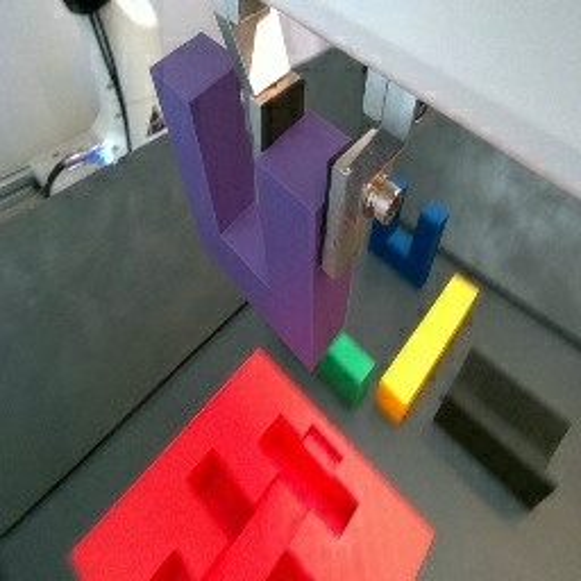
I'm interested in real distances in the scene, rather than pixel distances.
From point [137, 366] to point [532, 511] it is 0.470 m.
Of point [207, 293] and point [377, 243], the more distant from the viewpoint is point [377, 243].
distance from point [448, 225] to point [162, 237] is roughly 0.465 m
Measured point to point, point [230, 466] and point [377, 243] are 0.366 m apart.
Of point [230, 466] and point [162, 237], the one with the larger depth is point [162, 237].
